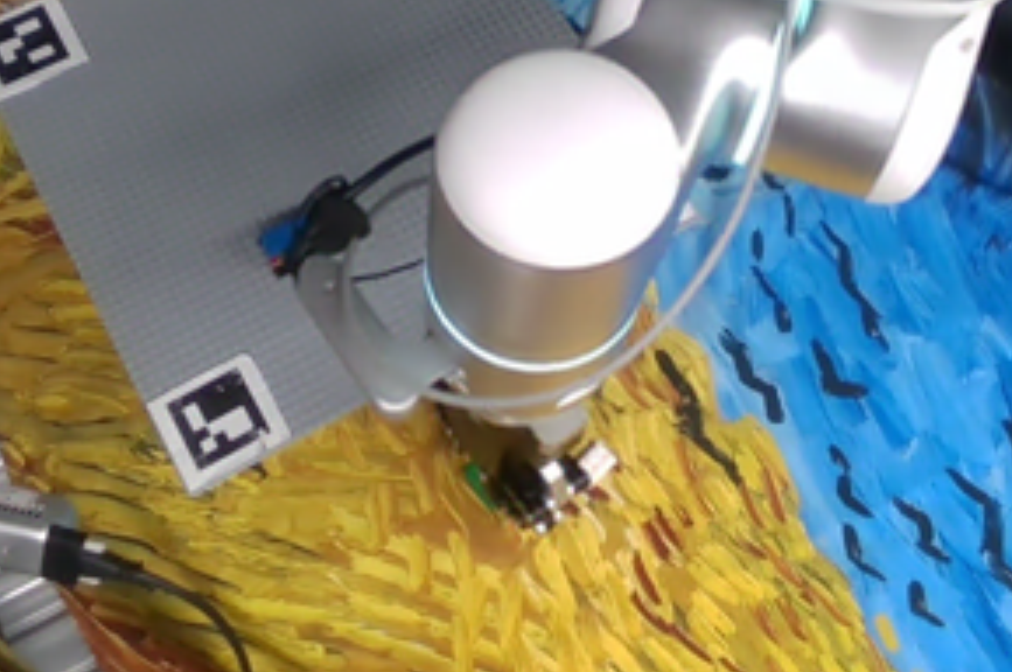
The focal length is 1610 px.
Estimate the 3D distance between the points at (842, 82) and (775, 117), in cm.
3.2
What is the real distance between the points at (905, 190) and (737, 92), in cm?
9.6
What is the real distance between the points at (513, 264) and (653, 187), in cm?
6.5
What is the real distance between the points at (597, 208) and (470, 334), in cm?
13.8
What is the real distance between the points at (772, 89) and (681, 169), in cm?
10.6
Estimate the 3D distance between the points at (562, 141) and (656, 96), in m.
0.041
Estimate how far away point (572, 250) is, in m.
0.591
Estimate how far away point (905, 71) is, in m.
0.666
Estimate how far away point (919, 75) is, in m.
0.666
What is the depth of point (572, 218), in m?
0.576
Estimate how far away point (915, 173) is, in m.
0.686
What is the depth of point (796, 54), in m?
0.677
